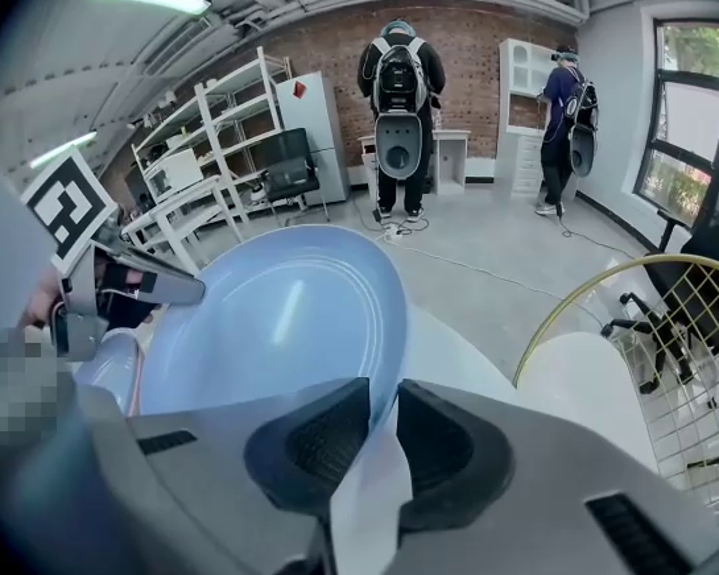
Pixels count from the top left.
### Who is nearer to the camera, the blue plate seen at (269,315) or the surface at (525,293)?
The blue plate seen at (269,315) is the nearer one.

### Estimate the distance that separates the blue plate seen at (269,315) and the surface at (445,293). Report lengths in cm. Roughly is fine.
Roughly 101 cm in a straight line.

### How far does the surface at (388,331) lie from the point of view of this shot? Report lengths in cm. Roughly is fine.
Around 12 cm.

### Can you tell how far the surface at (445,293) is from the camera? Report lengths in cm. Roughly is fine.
Its depth is about 101 cm.

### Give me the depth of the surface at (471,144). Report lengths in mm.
Roughly 1966 mm from the viewpoint.

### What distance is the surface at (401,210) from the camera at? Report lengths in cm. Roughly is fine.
Roughly 186 cm.

